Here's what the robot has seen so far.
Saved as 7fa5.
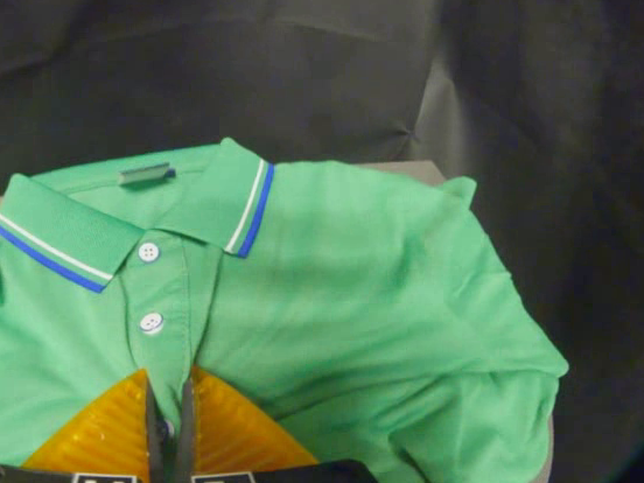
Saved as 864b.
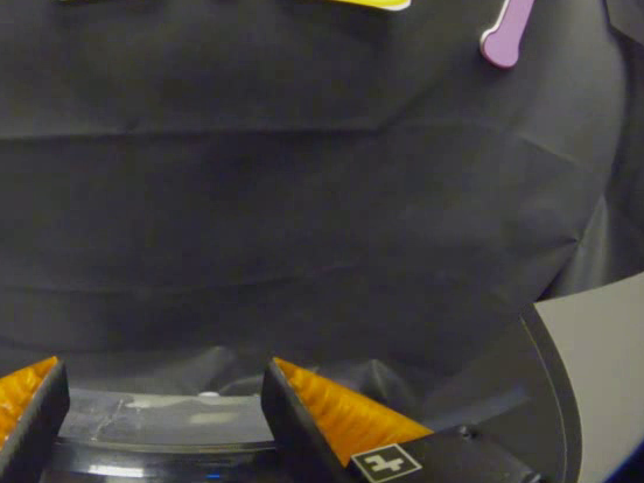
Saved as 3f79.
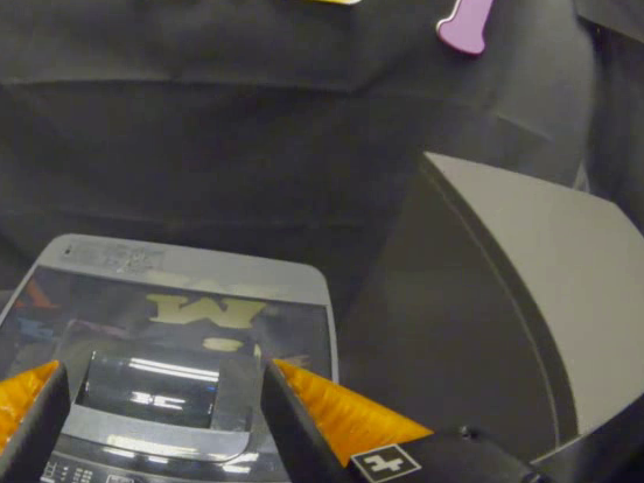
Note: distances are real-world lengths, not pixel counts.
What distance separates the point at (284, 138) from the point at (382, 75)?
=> 155mm
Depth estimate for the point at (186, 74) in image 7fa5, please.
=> 475mm
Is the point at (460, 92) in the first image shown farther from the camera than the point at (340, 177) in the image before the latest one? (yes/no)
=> yes
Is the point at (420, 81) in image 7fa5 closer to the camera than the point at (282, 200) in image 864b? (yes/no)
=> no
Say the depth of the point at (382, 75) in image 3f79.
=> 414mm
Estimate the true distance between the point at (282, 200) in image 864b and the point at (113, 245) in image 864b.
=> 199mm
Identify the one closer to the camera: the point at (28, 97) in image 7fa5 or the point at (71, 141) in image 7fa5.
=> the point at (28, 97) in image 7fa5
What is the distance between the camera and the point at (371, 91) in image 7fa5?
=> 568mm
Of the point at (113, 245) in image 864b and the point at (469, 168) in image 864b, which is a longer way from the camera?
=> the point at (469, 168) in image 864b
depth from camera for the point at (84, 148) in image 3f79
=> 359mm
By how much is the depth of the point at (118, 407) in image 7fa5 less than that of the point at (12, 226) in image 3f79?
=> 299mm
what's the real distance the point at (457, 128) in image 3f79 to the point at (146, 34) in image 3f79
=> 430mm
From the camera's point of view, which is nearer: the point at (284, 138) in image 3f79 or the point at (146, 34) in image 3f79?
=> the point at (146, 34) in image 3f79
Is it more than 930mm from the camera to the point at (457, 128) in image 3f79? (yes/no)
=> no
